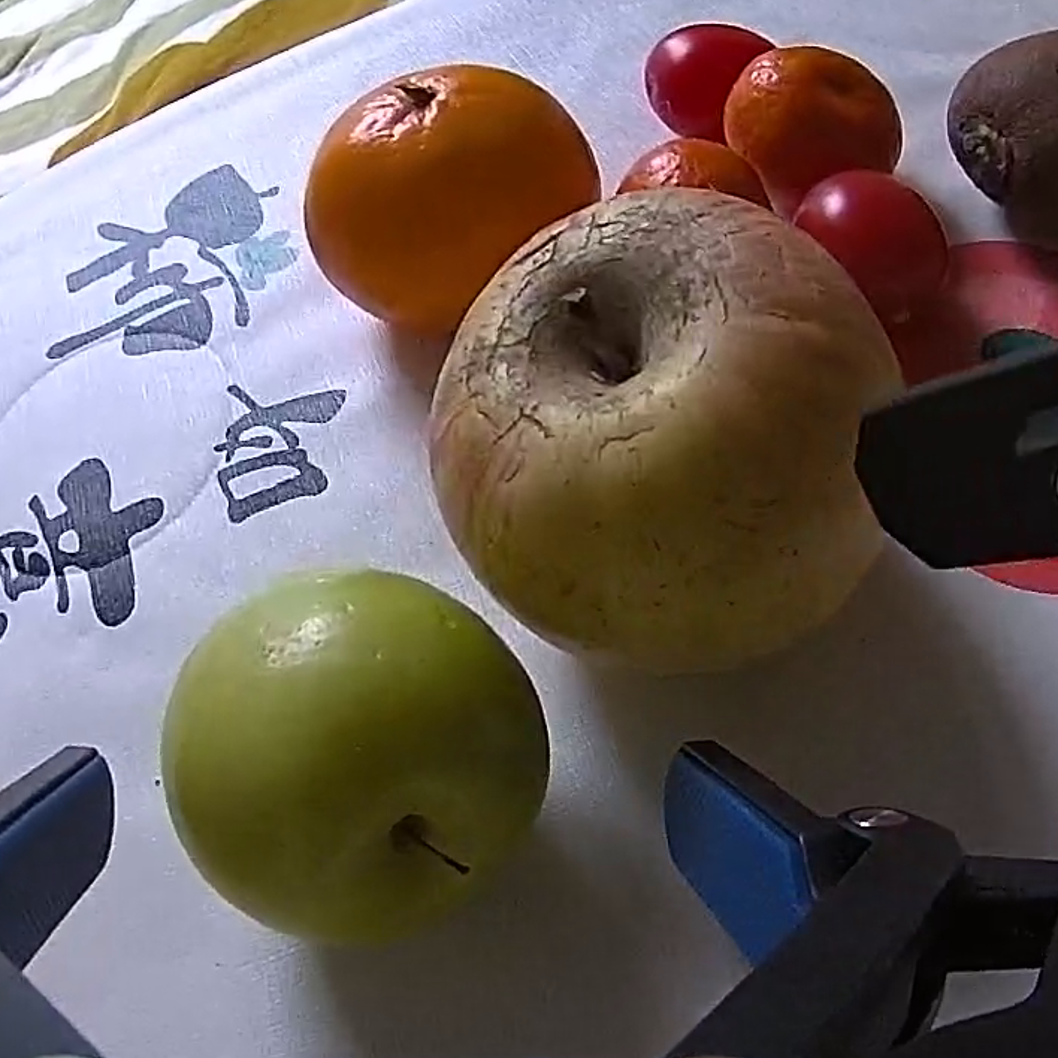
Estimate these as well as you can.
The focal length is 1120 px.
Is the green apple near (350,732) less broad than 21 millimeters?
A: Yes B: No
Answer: B
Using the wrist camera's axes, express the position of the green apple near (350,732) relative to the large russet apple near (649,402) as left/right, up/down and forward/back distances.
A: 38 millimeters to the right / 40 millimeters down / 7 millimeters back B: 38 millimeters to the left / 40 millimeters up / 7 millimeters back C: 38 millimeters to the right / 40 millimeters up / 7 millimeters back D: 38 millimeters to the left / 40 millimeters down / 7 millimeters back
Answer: D
